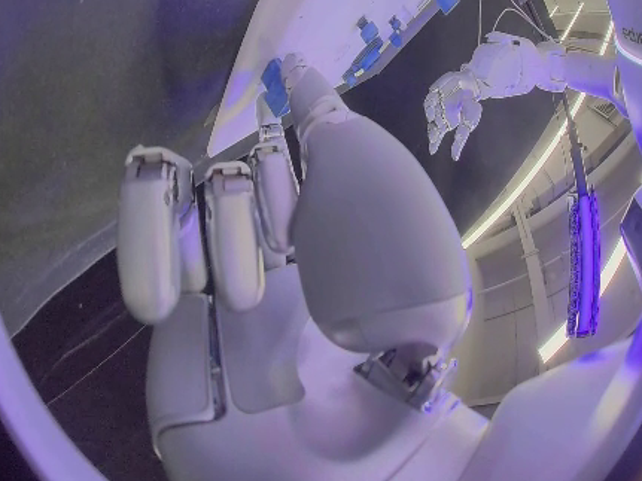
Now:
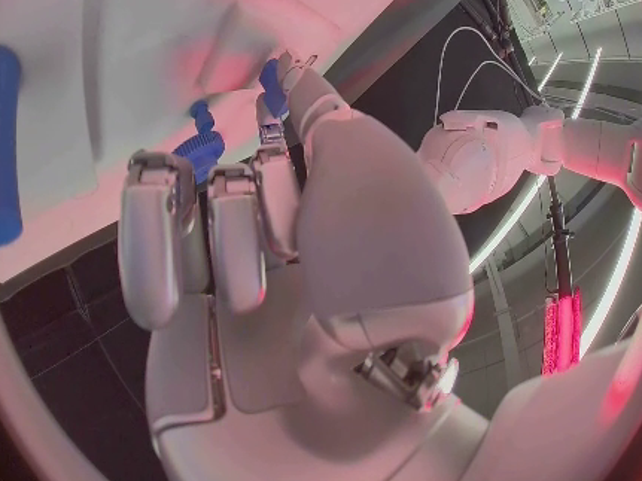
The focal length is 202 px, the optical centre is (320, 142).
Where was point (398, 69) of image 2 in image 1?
[439, 17]
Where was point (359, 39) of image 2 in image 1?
out of view
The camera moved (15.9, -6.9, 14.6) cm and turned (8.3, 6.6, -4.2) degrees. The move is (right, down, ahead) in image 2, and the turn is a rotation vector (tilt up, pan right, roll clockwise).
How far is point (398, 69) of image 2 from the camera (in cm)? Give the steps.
In image 1: (439, 17)
Lens distortion: too large to triangulate
Estimated depth ≈ 62.6 cm
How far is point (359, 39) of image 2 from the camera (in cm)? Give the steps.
In image 1: out of view, so can't triangulate
Estimated depth ≈ 24.0 cm
